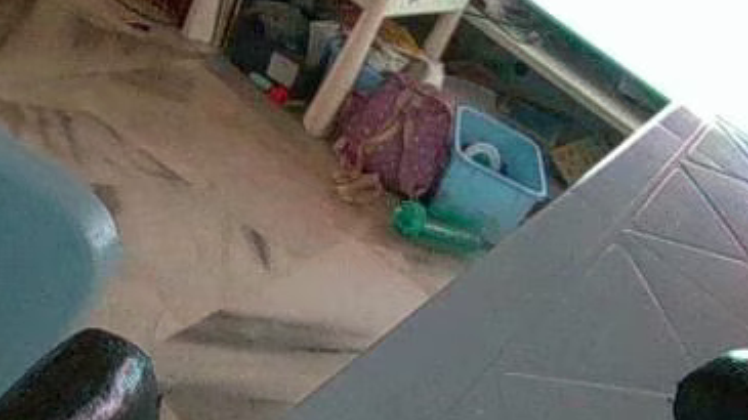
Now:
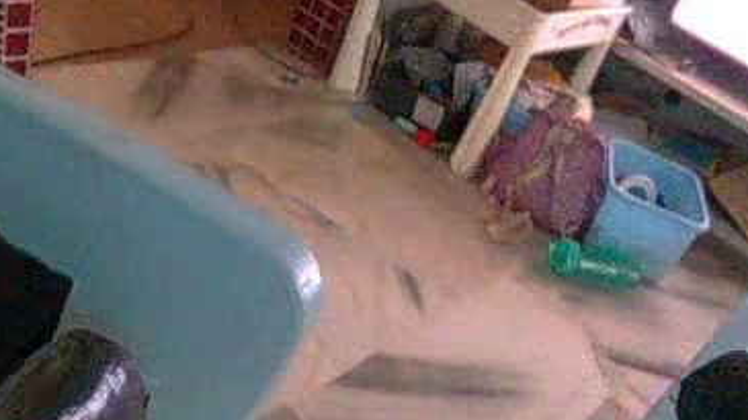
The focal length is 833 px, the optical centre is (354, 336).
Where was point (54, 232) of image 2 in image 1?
out of view
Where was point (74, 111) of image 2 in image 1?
out of view
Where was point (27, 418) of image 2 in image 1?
on the gripper
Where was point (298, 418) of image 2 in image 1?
hidden
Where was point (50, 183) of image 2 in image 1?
out of view
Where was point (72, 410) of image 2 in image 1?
on the gripper
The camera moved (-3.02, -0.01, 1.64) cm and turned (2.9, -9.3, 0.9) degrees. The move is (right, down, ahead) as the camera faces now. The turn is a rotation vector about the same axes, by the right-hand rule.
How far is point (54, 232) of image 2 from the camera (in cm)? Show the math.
In image 1: out of view, so can't triangulate
Estimated depth: about 40.1 cm
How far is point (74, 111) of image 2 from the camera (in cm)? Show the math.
In image 1: out of view, so can't triangulate
Estimated depth: about 40.6 cm
